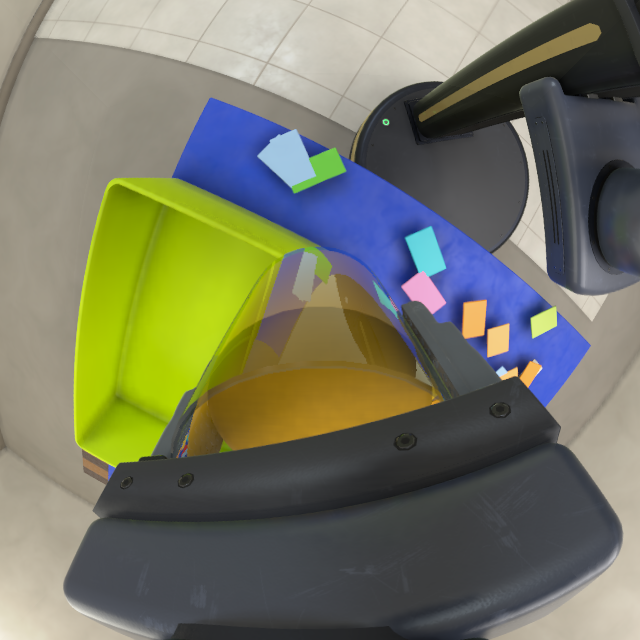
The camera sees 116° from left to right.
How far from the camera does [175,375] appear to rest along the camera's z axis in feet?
1.60

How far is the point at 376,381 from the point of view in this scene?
0.362ft

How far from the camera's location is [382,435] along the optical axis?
6.1 cm

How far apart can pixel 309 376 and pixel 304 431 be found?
0.088 feet

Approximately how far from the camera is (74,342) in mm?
1267

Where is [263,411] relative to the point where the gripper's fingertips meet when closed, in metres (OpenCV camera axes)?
(-0.020, 0.022, -0.040)

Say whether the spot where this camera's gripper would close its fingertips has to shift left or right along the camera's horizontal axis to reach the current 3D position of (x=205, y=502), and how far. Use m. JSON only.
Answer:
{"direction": "left", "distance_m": 0.022}

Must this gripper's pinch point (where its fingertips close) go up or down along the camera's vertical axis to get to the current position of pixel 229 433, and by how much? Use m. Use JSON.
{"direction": "down", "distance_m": 0.033}

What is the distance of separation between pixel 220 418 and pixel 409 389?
7.4 cm

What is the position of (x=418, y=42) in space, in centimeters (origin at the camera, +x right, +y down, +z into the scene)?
(36.2, -102.1, 79.9)

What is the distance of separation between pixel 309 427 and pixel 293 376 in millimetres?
25

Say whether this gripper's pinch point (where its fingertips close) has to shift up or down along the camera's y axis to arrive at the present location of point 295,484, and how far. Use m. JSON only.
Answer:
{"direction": "down", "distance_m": 0.019}

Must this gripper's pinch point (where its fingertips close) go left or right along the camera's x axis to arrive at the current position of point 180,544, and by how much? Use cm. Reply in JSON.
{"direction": "left", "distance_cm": 2.5}

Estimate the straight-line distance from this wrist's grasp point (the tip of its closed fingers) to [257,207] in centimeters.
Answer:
29.7

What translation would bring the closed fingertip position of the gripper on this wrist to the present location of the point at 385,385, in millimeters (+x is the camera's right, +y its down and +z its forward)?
(26, 10, -44)

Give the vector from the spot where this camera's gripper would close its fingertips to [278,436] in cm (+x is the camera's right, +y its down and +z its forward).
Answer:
(-1.5, 3.4, -3.5)

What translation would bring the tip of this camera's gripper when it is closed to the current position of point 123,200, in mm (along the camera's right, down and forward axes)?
(-207, -140, 117)

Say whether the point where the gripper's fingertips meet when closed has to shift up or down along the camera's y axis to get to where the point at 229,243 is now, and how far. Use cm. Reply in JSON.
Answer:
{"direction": "up", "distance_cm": 11.7}

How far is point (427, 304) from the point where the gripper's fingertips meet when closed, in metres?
0.31

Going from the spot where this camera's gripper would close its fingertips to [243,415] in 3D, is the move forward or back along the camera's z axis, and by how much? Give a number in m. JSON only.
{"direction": "back", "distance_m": 0.039}
